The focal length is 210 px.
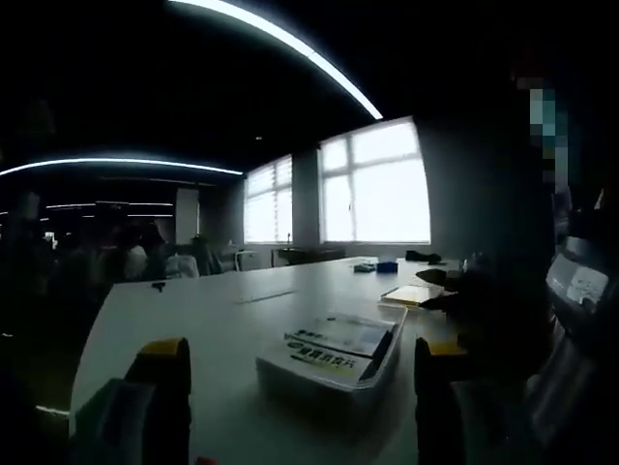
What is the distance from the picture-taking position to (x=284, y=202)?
384.9 cm

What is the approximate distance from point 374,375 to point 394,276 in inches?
35.69

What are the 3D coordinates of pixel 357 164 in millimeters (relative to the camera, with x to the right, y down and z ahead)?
(724, -1208, 2837)

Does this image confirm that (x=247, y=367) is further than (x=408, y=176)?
No

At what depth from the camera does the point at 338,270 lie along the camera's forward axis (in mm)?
1249

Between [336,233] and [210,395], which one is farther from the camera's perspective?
[336,233]

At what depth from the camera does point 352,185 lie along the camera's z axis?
2.917 meters

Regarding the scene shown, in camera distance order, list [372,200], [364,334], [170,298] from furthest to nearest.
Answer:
[372,200] → [170,298] → [364,334]

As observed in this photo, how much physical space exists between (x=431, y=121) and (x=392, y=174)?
0.983 meters

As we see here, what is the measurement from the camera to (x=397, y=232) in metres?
2.505

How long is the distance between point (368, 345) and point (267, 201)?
4.218m

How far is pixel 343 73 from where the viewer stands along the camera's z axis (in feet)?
4.744

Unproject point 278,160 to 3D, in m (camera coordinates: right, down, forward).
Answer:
(-0.633, -1.755, 3.964)

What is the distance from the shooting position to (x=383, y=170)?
2561 mm

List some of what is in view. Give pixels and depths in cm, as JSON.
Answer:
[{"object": "flat medicine boxes", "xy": [335, 351], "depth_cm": 21.6}, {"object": "table", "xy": [193, 310], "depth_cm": 51.1}]

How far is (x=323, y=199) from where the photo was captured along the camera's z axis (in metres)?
3.281

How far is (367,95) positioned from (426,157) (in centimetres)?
105.5

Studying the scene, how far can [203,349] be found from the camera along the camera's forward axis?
0.306 meters
